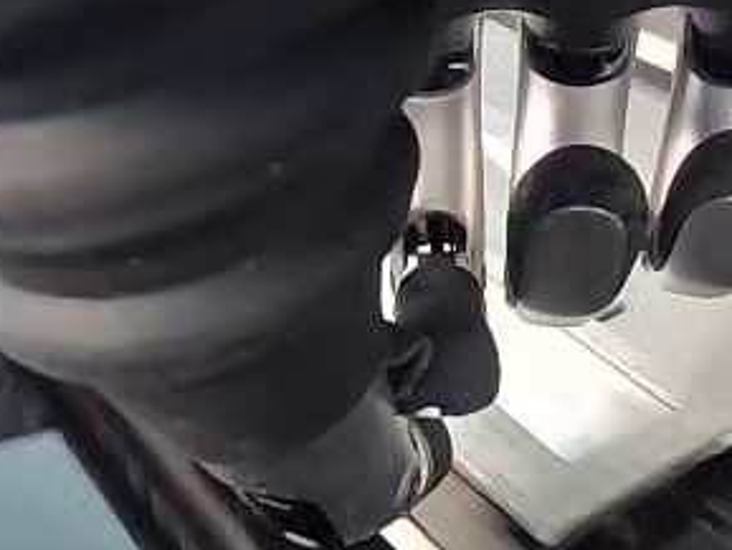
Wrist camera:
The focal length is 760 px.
Query: Find the real distance, not the image one, between pixel <201, 307> and pixel <145, 163>. [mm] Number only.
Result: 15
Query: I'd like to know how much farther pixel <702, 163> is than pixel <145, 163> from where the camera is. [mm] Number only.
Result: 60
Query: What depth does the camera see pixel <520, 231> at? [mm] Number only.
Result: 120
